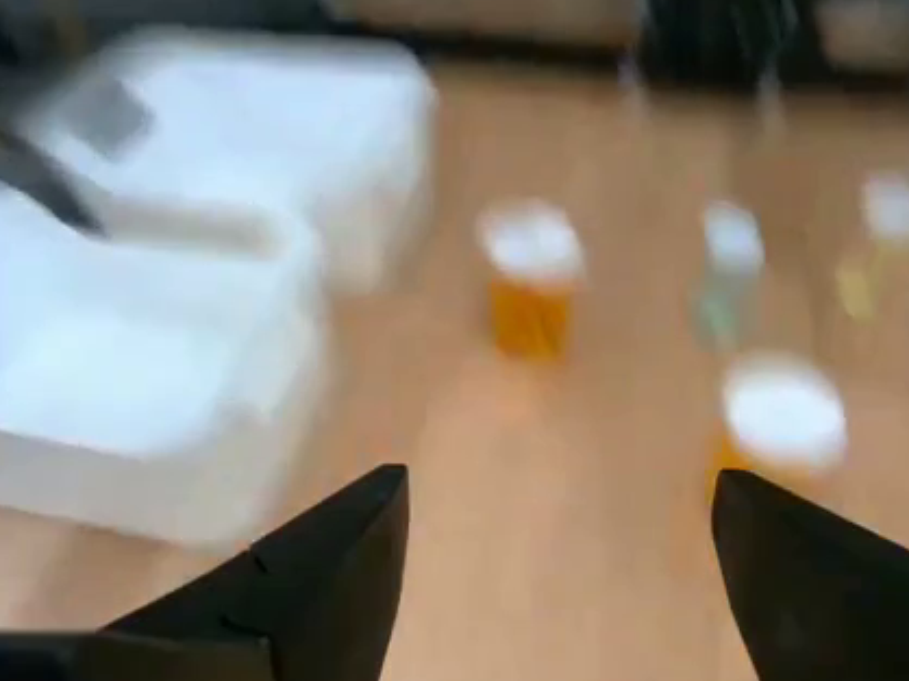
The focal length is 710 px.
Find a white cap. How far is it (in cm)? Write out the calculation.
Pixel: (783, 405)
Opposite edges: (725, 413), (842, 413)
Size in pixels = 842 - 725 = 117 px
Physical size ≈ 4.5 cm
Depth = focal length * physical size / size in pixels = 710 * 4.5 / 117 = 27.3 cm
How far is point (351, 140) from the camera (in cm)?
47.3
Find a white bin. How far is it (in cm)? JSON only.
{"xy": [72, 377], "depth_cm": 36.3}
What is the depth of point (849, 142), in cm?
50.3
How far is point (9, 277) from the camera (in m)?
0.36
